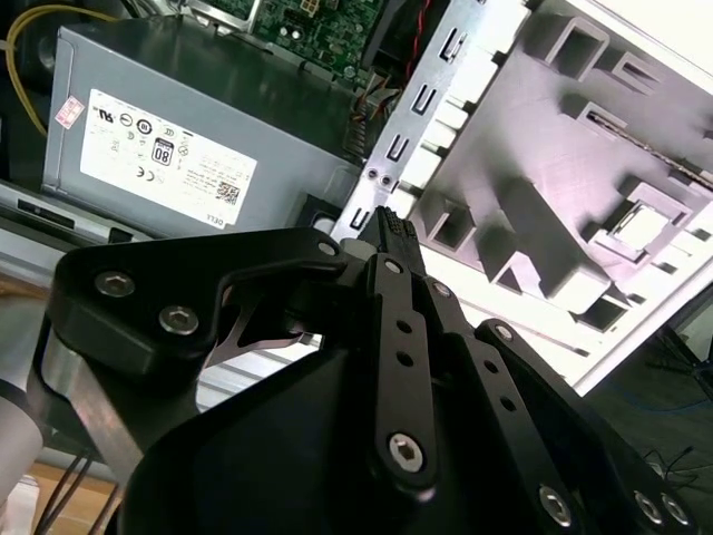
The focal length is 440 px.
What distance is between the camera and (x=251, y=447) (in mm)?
63

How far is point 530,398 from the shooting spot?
10.3 centimetres

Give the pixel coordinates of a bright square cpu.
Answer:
[643, 226]

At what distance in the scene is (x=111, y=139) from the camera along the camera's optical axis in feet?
0.67

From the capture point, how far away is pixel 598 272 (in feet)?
0.82

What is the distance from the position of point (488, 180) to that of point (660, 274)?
204 mm

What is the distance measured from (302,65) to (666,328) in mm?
1431

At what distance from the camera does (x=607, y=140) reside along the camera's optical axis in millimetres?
345

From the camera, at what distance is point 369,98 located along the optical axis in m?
0.27

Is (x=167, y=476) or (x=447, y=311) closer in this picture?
(x=167, y=476)

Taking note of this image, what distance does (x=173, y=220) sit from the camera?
224 millimetres

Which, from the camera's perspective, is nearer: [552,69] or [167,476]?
[167,476]

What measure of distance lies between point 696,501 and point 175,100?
279.1 centimetres

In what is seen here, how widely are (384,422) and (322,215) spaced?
0.498 feet

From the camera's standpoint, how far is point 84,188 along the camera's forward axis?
21.7 centimetres

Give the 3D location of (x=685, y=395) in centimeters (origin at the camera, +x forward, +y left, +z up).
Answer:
(168.8, -127.9, -50.4)

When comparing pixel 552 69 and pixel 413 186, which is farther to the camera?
pixel 413 186

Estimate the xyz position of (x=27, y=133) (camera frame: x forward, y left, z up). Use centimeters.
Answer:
(26.5, 19.9, 8.0)
